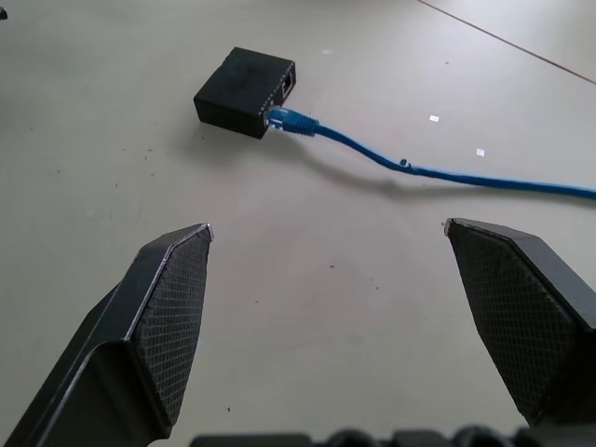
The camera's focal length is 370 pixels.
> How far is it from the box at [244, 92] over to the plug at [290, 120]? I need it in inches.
approx 1.4 in
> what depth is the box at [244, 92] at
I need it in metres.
0.225 m, roughly.
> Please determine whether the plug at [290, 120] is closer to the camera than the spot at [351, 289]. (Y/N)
N
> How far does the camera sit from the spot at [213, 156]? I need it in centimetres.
The camera is 21.9 cm from the spot at [213, 156].
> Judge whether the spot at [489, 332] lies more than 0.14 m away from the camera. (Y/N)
N
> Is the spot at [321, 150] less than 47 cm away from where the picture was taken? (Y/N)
Y
